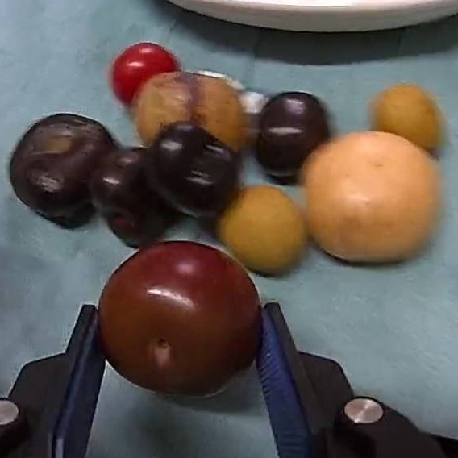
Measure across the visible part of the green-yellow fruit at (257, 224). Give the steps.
Actual size ~ 2.8 cm
Endpoints: (232, 202), (299, 260)
Size in pixels = sqrt((299 - 232)**2 + (260 - 202)**2) = 89 px
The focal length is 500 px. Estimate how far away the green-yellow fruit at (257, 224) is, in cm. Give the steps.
Depth = focal length * actual size / size in pixels = 500 * 2.8 / 89 = 15.7 cm
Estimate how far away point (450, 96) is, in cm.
17.9
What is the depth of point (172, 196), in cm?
14.8
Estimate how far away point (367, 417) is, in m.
0.073
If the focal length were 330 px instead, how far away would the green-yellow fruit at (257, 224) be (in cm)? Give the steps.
Depth = focal length * actual size / size in pixels = 330 * 2.8 / 89 = 10.4 cm
